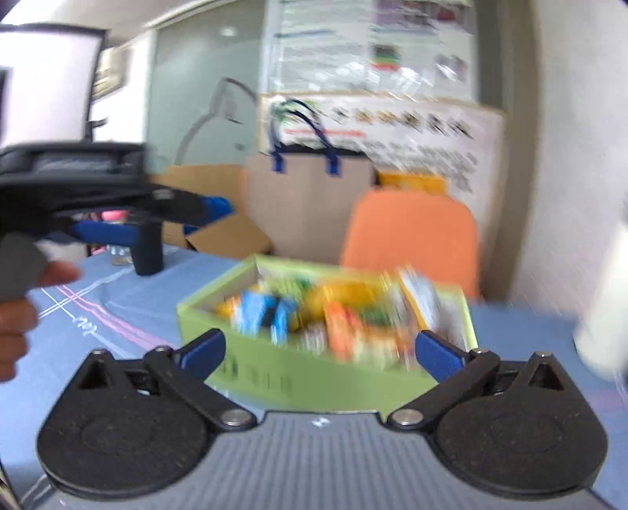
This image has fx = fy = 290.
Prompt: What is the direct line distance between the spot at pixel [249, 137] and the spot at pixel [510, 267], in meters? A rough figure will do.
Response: 1.22 m

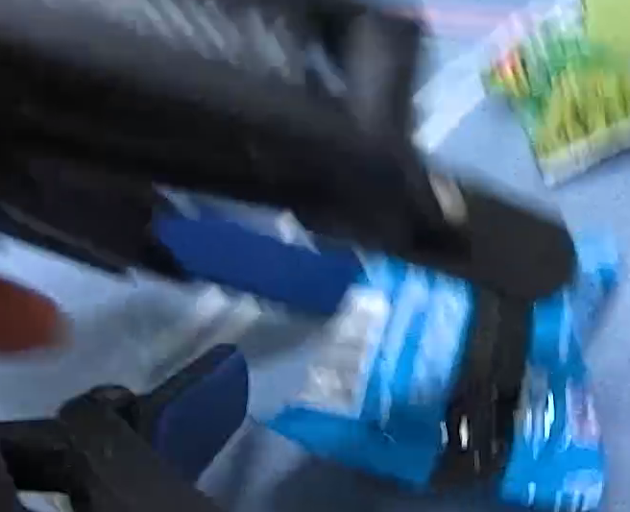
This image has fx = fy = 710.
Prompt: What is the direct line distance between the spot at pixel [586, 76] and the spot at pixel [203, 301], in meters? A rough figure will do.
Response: 0.15 m

